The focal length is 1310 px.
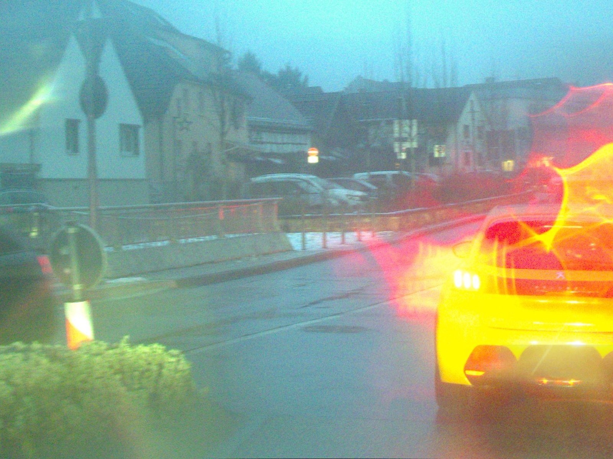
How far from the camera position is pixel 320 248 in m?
28.7

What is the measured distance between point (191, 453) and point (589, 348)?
2.57m

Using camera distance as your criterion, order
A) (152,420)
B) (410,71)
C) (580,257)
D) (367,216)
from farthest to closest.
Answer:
1. (410,71)
2. (367,216)
3. (580,257)
4. (152,420)

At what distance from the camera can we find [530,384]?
8243mm

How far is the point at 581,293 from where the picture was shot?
8.24 meters

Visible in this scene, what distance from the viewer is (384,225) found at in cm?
3488

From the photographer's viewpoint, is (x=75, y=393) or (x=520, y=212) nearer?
(x=75, y=393)

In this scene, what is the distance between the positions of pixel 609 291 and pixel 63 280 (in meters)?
3.46

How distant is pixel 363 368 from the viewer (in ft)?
36.6

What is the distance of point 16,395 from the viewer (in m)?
7.60

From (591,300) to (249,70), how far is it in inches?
1174

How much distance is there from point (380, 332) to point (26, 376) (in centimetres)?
662

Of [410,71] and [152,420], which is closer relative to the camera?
[152,420]

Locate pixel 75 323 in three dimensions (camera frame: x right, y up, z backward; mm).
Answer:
(-1470, -593, -8361)

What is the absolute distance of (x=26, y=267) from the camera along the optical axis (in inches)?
327

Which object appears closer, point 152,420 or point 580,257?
point 152,420

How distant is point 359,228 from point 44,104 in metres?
17.4

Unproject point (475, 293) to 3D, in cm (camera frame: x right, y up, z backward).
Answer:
(110, -41, -850)

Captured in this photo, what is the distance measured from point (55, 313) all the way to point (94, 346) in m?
0.33

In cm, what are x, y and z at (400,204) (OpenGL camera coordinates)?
(257, 69, -3569)

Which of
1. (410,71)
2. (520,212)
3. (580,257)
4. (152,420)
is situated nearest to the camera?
(152,420)

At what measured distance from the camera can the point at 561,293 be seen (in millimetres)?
8302

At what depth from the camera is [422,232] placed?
34497 millimetres
